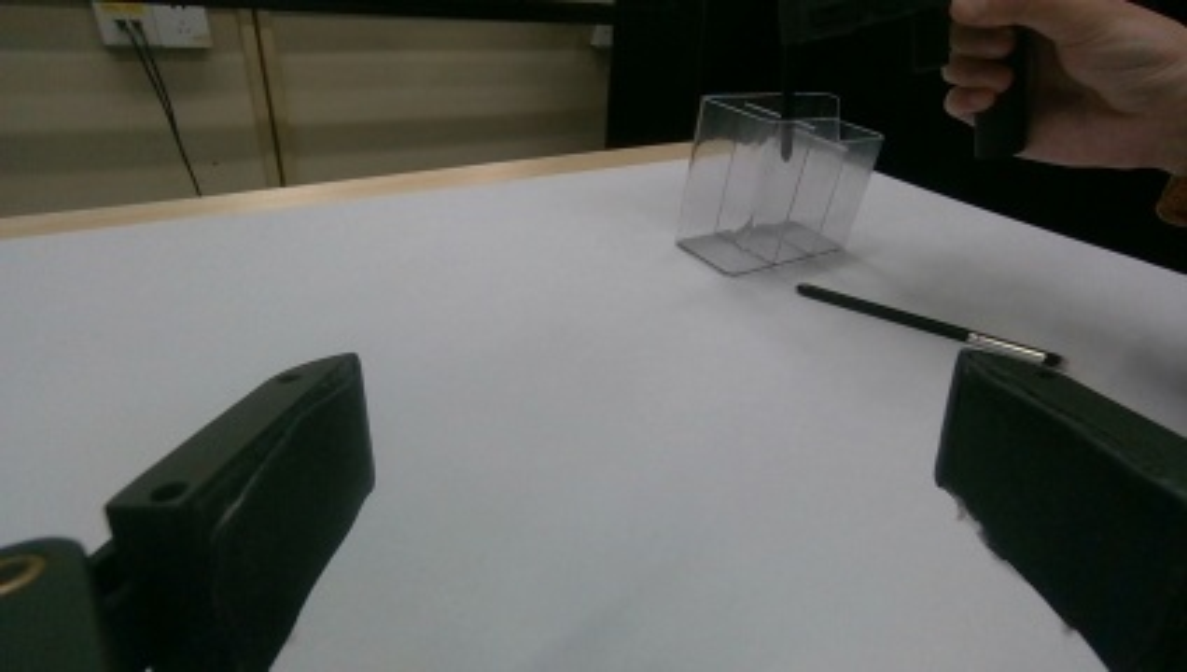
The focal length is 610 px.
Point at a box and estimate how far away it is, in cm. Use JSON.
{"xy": [776, 180], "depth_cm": 37.0}
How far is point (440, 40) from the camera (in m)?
1.472
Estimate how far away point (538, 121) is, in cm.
175.7
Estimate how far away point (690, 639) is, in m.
0.182
